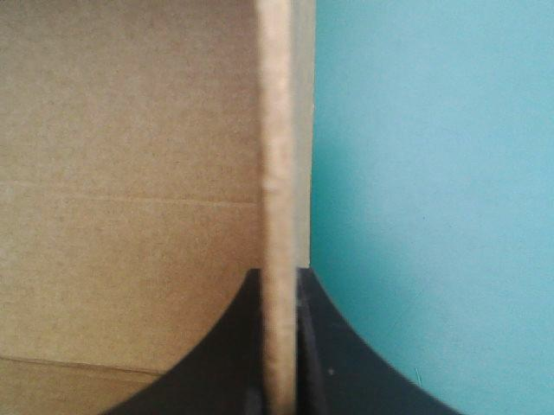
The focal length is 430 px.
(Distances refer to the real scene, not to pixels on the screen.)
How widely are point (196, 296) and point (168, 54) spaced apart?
0.10m

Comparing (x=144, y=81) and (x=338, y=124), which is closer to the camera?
(x=144, y=81)

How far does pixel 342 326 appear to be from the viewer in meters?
0.09

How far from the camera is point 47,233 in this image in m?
0.19

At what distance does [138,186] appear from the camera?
0.18m

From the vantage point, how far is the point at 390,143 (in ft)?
0.93

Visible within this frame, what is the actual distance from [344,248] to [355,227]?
1.6 centimetres

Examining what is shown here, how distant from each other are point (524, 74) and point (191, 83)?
218mm

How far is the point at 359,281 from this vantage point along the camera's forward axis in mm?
277

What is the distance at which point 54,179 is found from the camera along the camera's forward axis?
184mm

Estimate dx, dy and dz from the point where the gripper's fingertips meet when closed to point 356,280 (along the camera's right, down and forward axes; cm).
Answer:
(5.1, 2.8, 15.5)

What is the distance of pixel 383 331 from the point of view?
0.27 meters

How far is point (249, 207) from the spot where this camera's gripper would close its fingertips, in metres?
0.06

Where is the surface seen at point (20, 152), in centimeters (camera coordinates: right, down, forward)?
(-10.9, -1.5, 18.4)

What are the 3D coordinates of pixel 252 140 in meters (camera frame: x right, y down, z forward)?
(-0.009, -0.019, 0.170)

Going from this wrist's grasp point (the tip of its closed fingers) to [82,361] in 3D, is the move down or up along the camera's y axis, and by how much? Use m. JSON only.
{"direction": "down", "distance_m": 0.045}

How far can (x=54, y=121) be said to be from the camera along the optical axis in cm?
18.0

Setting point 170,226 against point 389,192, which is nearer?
point 170,226

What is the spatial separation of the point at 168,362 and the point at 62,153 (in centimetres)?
10.0

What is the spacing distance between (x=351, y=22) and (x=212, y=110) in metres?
0.17

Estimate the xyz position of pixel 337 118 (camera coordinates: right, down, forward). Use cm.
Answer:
(4.2, -4.8, 29.4)

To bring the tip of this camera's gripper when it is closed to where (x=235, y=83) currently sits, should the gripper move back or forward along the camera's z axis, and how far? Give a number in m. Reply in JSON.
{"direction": "forward", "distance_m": 0.045}

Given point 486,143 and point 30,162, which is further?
point 486,143

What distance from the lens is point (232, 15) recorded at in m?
0.16

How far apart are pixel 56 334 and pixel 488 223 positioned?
0.800 ft
